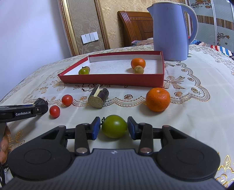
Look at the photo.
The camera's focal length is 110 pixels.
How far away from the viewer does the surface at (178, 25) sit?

28.8 centimeters

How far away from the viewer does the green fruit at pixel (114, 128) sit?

12.3 centimeters

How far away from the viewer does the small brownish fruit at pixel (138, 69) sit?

27.7 centimeters

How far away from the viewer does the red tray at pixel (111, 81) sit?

27.2 centimeters

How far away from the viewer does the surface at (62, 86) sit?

33.5 centimeters

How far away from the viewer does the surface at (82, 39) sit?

95.0 centimeters

